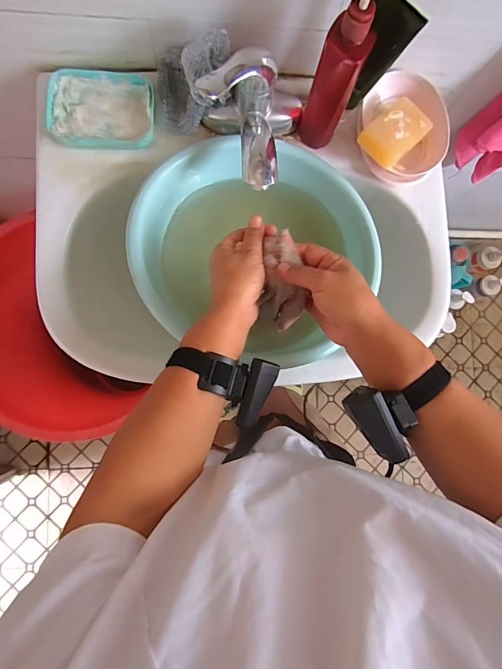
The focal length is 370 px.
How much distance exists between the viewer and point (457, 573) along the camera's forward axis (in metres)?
0.202

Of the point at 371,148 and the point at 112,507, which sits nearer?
the point at 112,507

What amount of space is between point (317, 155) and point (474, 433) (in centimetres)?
40.5

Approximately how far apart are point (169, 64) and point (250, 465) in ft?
1.612

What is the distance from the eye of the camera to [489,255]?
120.6 centimetres

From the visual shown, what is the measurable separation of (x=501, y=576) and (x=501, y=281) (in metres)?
1.295

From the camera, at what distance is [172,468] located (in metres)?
0.297

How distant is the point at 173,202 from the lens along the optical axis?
50.6 centimetres

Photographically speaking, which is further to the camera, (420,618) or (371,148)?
(371,148)

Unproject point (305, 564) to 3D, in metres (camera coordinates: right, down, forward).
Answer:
(0.032, 0.133, 0.211)

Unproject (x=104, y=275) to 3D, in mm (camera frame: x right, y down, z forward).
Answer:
(-201, -81, 503)

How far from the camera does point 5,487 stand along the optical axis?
1170mm

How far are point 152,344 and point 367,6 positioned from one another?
0.437 meters

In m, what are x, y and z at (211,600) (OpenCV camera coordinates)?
(-0.020, 0.137, 0.189)

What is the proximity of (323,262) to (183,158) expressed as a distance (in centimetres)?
23.0

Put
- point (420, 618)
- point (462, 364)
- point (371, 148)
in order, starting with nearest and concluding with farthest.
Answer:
point (420, 618) → point (371, 148) → point (462, 364)

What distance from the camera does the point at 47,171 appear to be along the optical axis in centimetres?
47.7

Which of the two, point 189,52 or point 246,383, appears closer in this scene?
point 246,383

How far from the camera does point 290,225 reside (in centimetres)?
55.8

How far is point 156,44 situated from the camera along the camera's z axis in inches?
17.95

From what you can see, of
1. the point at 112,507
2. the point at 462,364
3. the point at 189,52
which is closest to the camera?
the point at 112,507

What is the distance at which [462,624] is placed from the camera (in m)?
0.181
